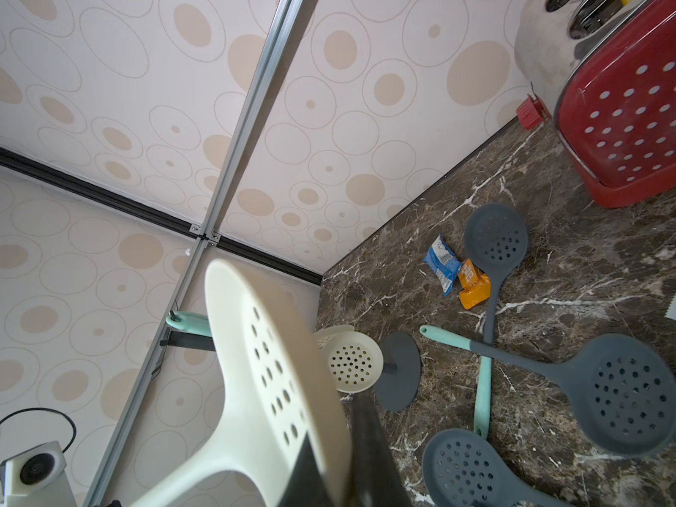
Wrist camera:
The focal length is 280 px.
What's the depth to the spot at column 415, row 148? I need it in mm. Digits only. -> 635
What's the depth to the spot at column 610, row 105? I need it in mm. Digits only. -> 242
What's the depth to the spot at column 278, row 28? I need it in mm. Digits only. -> 443
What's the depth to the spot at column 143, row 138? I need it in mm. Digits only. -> 668
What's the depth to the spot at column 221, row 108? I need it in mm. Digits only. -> 593
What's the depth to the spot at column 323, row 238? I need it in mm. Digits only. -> 921
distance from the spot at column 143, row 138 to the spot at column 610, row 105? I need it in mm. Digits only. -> 821
